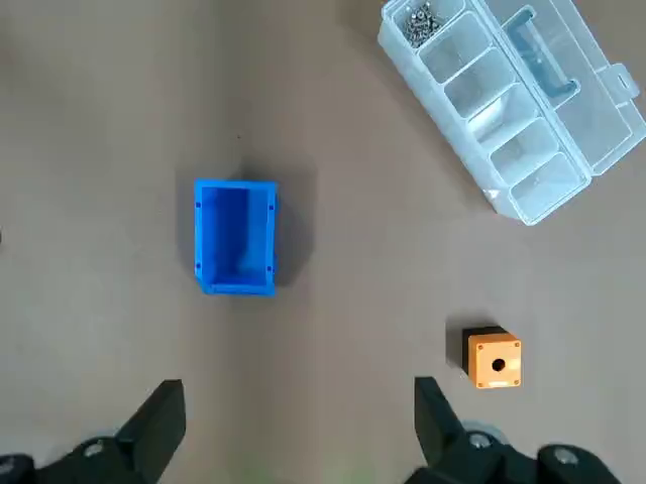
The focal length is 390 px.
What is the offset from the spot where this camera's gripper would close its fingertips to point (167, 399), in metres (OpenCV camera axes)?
(-0.042, -0.005, -0.031)

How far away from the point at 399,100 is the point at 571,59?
0.824 feet

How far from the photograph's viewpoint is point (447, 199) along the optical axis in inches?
24.81

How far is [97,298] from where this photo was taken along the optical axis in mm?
650

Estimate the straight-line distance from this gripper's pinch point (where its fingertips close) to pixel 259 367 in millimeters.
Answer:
550

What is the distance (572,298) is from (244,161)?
593mm

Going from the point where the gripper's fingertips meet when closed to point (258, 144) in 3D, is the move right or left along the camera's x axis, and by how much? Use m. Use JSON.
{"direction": "left", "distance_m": 0.094}

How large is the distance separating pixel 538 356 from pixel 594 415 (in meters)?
0.158

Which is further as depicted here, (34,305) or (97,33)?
(34,305)

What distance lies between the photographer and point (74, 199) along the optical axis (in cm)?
62.4

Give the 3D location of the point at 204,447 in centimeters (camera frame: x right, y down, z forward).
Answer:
(-21.5, 36.5, 69.5)

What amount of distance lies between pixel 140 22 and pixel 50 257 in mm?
400

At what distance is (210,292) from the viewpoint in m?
0.613

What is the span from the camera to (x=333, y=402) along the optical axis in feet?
2.247

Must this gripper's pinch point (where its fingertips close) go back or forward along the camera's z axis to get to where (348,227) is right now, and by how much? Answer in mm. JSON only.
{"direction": "forward", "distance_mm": 480}

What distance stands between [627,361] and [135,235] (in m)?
0.866

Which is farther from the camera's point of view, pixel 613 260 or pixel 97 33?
pixel 613 260

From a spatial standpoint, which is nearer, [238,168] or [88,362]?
[238,168]

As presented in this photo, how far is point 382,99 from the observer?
0.604 meters

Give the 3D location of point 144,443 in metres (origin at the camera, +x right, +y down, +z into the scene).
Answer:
(-0.050, 0.056, 0.109)

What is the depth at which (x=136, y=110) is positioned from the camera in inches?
23.77

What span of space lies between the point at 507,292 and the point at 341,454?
16.08 inches

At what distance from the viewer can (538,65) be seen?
535 millimetres

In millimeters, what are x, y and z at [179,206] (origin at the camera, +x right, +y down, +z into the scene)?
(-234, -61, 628)

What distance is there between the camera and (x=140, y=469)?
0.355 feet
